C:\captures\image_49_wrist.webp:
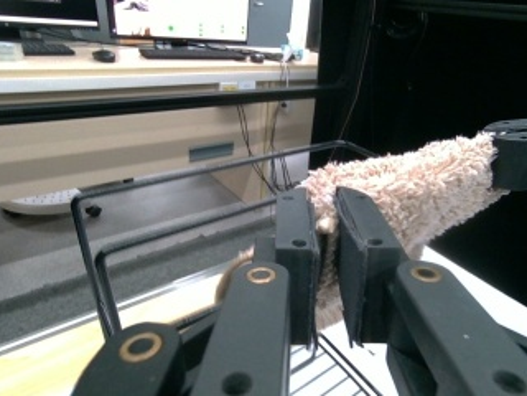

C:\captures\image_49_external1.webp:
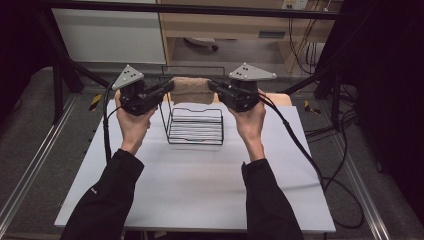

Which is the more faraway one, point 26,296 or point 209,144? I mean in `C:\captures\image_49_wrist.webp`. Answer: Point 209,144.
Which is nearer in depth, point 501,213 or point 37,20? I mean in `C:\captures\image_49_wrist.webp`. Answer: Point 501,213.
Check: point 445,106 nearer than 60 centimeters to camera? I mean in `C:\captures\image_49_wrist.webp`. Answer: No.
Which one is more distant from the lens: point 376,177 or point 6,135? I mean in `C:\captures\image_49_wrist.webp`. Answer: Point 6,135.
